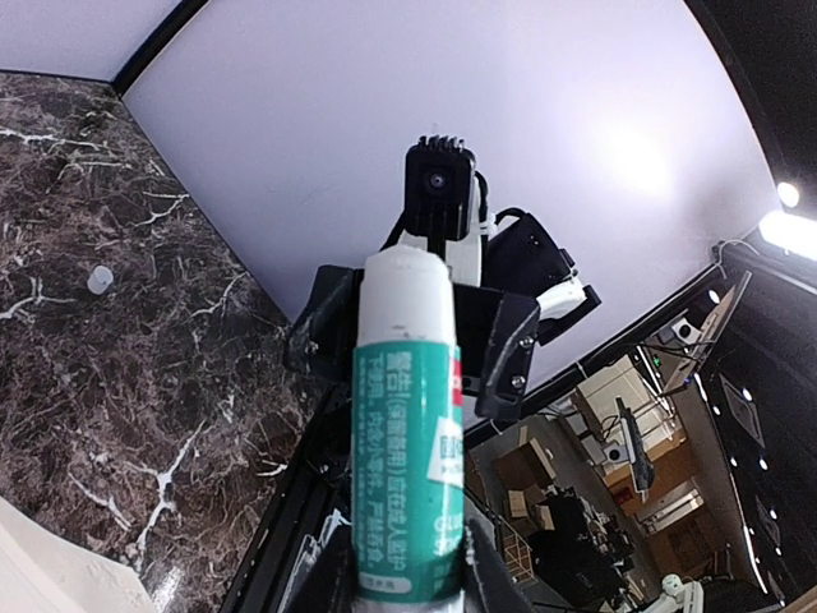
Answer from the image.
Prompt: Quick one: depth of the white cap at (406, 290)? A rough figure will do.
Response: 92 mm

Prompt: To grasp the white cap at (406, 290), what opening width is needed? A rough figure will do.
Response: 20 mm

Prompt: Give me the direct distance from the glue stick at (406, 386) to the white cap at (406, 290). A rough figure will do.
Response: 21 mm

